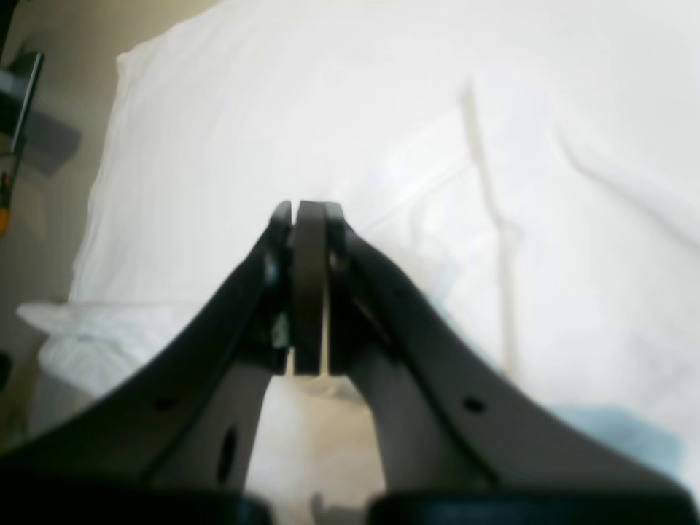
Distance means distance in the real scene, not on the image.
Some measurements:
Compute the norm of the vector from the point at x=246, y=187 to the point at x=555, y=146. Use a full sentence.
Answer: The distance from the point at x=246, y=187 to the point at x=555, y=146 is 20.2 cm.
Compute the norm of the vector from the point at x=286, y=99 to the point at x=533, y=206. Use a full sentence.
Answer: The distance from the point at x=286, y=99 to the point at x=533, y=206 is 18.7 cm.
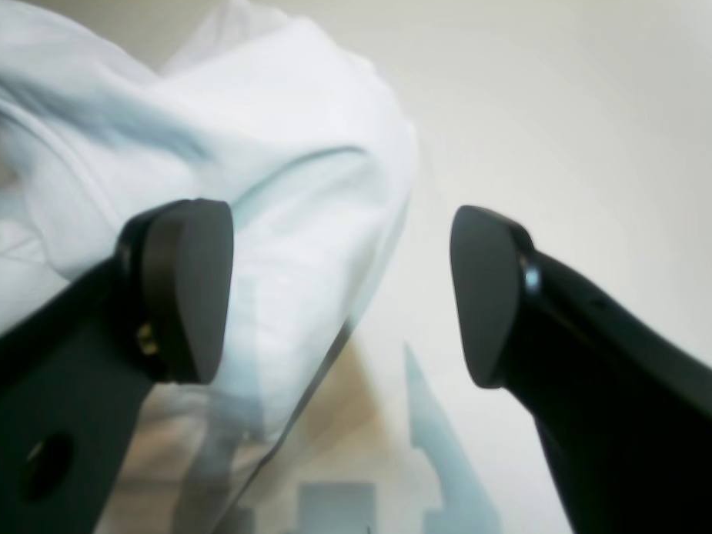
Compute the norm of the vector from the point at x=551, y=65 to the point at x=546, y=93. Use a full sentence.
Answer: The distance from the point at x=551, y=65 to the point at x=546, y=93 is 2.0 cm.
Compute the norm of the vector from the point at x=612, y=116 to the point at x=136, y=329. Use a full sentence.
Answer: The distance from the point at x=612, y=116 to the point at x=136, y=329 is 25.2 cm.
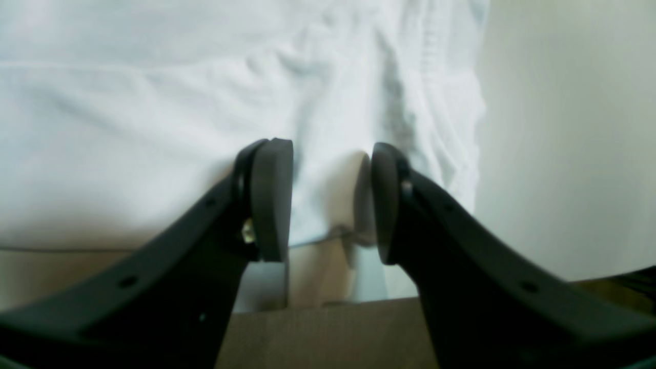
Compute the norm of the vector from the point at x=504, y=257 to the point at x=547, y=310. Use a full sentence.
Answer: The distance from the point at x=504, y=257 to the point at x=547, y=310 is 1.4 cm.
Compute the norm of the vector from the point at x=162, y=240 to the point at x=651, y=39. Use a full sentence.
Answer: The distance from the point at x=162, y=240 to the point at x=651, y=39 is 28.4 cm.
